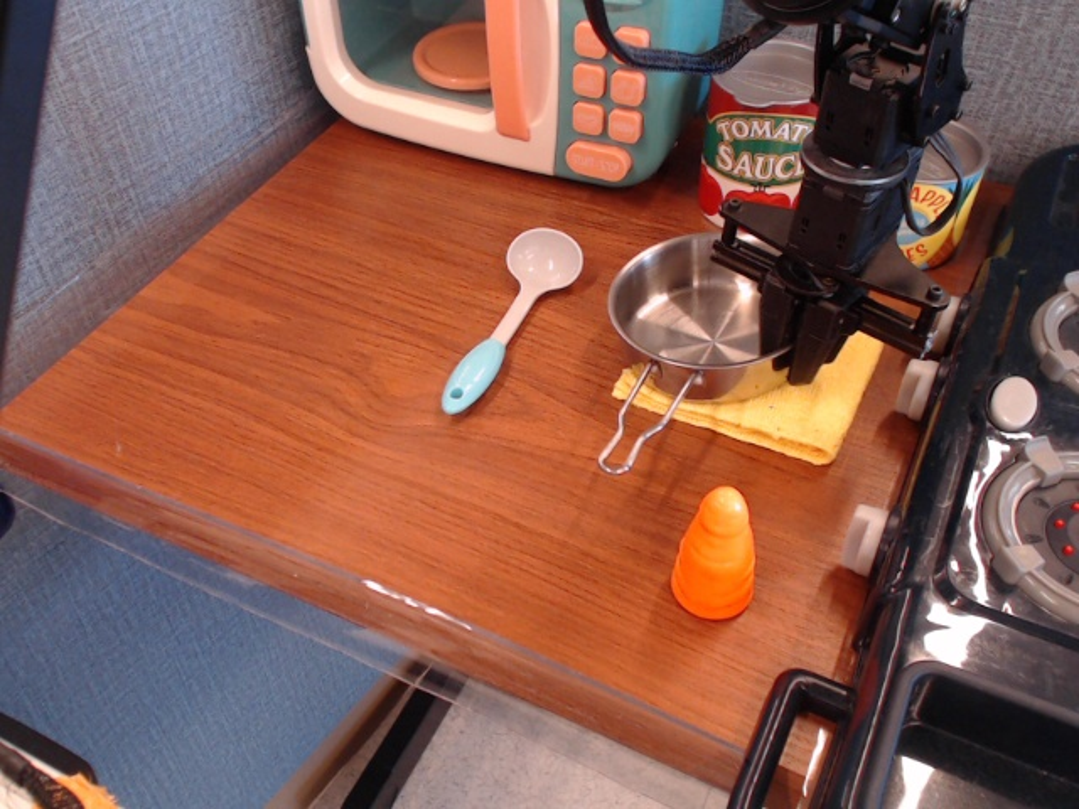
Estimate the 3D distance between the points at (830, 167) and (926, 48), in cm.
5.5
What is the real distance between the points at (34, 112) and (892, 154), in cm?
31.8
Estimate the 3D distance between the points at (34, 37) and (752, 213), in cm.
34.3
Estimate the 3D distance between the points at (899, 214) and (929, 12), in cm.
10.8
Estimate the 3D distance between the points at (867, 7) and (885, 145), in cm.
7.1
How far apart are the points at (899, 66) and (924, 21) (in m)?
0.04
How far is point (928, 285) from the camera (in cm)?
40.5
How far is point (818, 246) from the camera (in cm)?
41.3
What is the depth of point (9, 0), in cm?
13.3
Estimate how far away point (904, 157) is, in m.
0.39
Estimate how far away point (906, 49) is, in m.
0.38
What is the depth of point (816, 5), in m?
0.29
